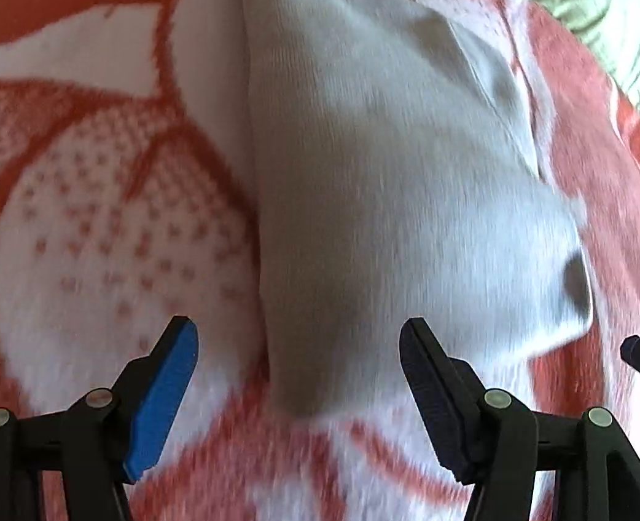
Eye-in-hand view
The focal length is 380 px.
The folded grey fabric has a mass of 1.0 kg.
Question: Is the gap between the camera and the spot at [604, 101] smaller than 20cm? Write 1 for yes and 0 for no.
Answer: 0

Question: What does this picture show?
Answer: A folded grey piece of fabric lies on a red-and-white patterned blanket, with black gripper jaws reaching in from the bottom.

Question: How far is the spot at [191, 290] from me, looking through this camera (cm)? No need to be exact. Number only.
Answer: 17

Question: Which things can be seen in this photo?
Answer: Folded grey fabric, patterned blanket, gripper jaws, green cloth

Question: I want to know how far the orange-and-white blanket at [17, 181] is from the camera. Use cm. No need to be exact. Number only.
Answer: 15

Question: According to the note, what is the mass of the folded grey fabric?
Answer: 1.0 kg

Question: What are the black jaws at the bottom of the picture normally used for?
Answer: They are used for grasping and holding objects.

